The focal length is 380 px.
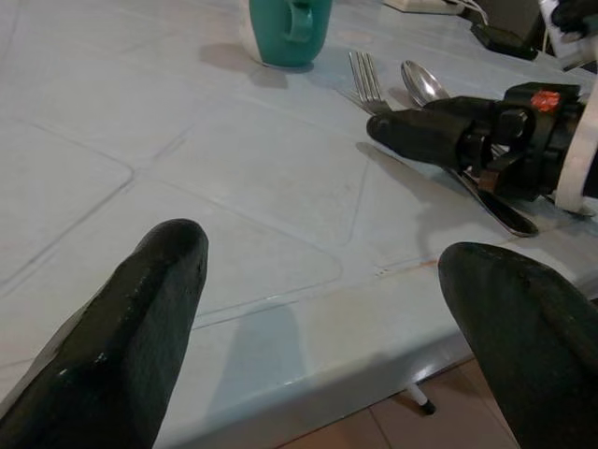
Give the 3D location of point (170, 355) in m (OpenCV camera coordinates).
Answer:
(-0.026, 0.027, 0.076)

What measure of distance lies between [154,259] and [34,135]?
0.598 feet

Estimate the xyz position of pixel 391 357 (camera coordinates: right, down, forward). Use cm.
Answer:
(3.2, 4.9, 13.9)

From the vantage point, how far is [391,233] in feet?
0.62

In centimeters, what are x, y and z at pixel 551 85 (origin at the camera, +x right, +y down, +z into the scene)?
(13.7, -7.5, 20.8)

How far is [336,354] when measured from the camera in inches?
5.23

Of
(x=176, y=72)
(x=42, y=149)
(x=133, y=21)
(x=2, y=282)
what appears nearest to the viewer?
(x=2, y=282)

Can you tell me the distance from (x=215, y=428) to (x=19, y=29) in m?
0.37

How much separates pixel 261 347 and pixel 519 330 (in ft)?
0.27

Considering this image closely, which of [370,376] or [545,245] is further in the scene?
[545,245]

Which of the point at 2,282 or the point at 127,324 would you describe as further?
the point at 2,282

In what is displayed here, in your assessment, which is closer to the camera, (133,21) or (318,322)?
(318,322)

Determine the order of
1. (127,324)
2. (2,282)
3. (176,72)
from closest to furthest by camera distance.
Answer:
(127,324), (2,282), (176,72)

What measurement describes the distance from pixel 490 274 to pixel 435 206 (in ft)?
0.43

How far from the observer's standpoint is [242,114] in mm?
258

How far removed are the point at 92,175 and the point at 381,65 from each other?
0.31m

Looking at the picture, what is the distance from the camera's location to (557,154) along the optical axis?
19.7 centimetres

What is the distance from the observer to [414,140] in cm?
23.4

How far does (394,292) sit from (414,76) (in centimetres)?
23.2

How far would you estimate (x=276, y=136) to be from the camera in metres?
0.24

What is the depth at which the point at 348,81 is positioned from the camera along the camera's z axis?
335 millimetres

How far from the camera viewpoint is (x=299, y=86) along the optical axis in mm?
309

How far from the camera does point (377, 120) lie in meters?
0.25
